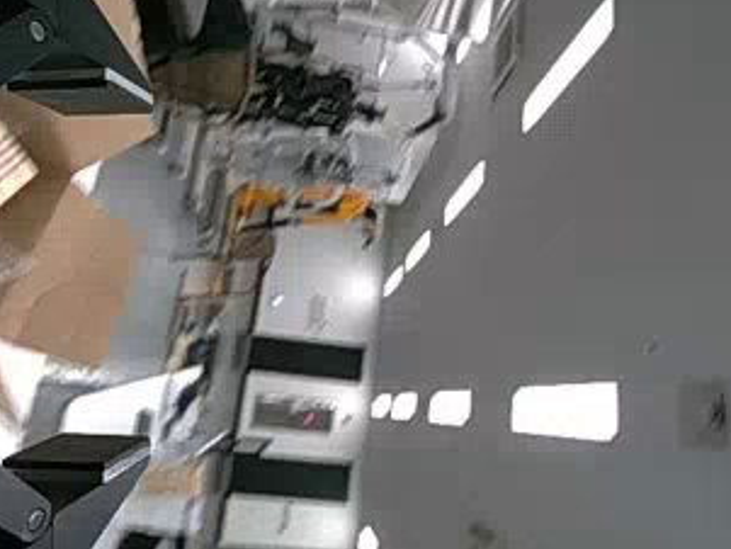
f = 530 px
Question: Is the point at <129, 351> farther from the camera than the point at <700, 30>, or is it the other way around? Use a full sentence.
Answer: For the point at <129, 351> versus the point at <700, 30>, the deeper object is the point at <129, 351>.

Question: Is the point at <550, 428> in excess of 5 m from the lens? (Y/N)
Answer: N

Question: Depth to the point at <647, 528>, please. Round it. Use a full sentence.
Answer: The depth at the point at <647, 528> is 2.2 m.

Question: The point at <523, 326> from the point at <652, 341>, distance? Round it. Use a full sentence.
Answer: The 3D distance between the point at <523, 326> and the point at <652, 341> comes to 1.5 m.

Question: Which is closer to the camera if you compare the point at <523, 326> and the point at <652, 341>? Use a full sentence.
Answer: The point at <523, 326> and the point at <652, 341> differ in depth, and the closer of them is the point at <652, 341>.

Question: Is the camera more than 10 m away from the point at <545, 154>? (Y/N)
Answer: N

